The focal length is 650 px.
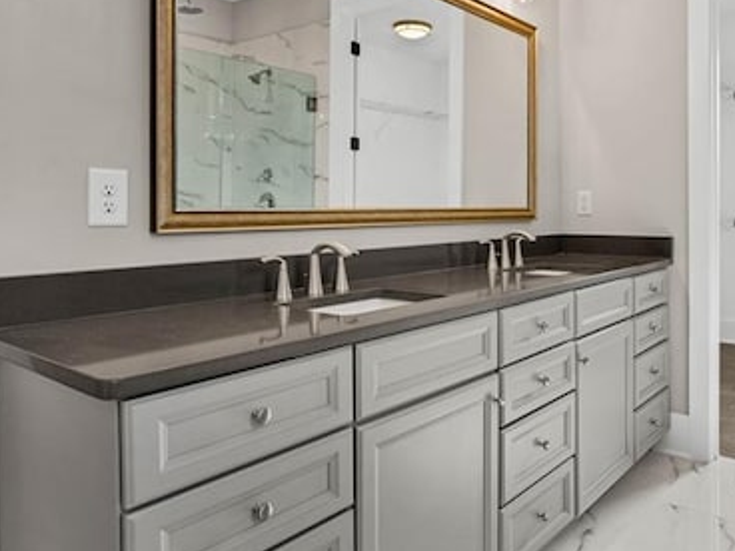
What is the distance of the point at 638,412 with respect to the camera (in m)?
2.45

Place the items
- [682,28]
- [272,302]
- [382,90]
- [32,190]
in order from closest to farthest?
1. [32,190]
2. [272,302]
3. [382,90]
4. [682,28]

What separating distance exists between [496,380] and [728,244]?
13.3ft

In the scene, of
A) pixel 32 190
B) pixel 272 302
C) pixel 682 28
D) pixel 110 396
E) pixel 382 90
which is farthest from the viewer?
pixel 682 28

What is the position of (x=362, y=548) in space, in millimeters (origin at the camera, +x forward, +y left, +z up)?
(1358, 3, -538)

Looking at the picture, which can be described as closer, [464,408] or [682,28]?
[464,408]

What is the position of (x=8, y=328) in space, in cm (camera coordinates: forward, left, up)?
(136, 69, -10)

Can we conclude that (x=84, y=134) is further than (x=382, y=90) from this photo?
No

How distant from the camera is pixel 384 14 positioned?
6.88 ft

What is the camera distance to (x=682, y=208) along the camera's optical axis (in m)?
2.67

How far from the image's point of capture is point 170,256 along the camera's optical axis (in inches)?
63.4

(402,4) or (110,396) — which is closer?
(110,396)

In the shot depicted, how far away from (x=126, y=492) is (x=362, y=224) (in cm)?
121

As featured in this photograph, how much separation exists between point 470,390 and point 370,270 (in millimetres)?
640

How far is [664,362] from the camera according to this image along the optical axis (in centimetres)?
270

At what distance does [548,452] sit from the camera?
1.92 meters

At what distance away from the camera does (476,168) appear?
2.54 metres

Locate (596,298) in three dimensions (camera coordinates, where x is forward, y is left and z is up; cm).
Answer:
(214, -77, -8)

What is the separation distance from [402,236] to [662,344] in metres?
1.27

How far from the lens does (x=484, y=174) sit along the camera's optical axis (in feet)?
8.45

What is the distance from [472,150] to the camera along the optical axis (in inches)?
99.2

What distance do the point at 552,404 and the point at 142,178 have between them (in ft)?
4.19

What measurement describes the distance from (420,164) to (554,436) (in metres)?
1.01
